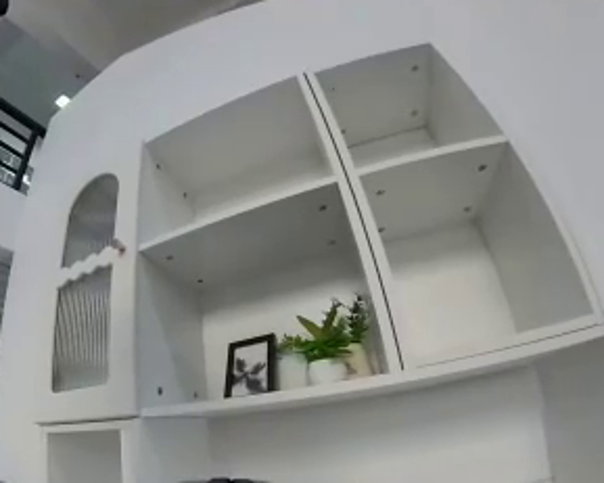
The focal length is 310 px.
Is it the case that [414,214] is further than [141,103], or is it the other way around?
[141,103]

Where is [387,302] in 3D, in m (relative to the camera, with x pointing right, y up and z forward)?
(0.113, -0.075, 0.410)

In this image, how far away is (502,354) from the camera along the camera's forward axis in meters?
0.35

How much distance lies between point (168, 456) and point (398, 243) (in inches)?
24.65

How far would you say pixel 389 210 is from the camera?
60.4cm

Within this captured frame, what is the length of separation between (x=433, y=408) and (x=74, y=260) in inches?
32.37

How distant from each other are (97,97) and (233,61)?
1143 mm

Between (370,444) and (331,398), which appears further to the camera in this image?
(370,444)

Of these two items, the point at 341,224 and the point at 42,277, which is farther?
the point at 42,277

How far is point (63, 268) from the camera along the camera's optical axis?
590 mm

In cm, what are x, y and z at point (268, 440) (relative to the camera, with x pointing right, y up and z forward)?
(-6.0, -42.6, 59.2)

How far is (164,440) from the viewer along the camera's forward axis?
42.3 centimetres

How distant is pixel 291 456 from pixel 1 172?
2682 millimetres

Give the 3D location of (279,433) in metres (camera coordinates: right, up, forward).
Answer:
(-0.037, -0.409, 0.594)

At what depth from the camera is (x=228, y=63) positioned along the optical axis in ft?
4.35

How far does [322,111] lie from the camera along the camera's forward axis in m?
0.61

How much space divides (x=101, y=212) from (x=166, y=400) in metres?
0.45

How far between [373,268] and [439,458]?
1.335ft

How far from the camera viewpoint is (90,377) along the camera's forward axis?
44.0cm

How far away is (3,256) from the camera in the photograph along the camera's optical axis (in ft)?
4.80

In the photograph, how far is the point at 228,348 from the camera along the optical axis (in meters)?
0.66

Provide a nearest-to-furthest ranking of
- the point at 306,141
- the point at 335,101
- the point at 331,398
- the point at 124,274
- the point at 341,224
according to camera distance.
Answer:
the point at 331,398
the point at 124,274
the point at 341,224
the point at 335,101
the point at 306,141

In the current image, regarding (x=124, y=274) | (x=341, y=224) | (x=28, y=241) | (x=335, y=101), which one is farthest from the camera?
(x=28, y=241)
